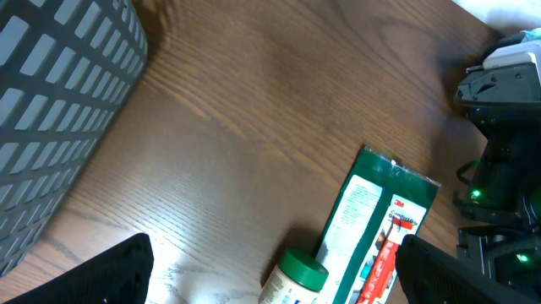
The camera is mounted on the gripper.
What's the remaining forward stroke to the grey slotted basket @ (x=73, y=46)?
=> Still 13.0 cm.
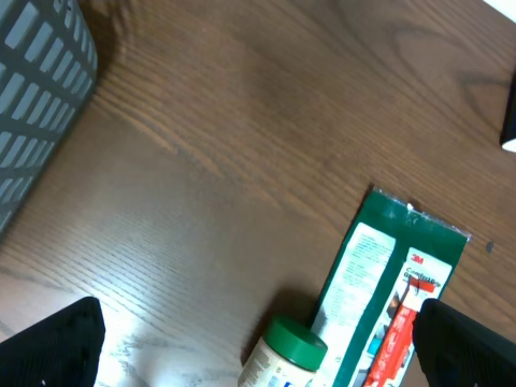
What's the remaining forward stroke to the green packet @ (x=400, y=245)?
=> Still 27.2 cm.
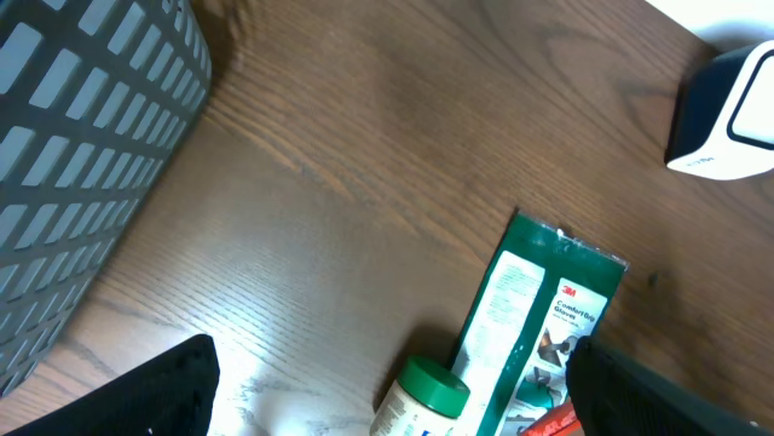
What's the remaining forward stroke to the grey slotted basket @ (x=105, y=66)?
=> Still 12.9 cm.
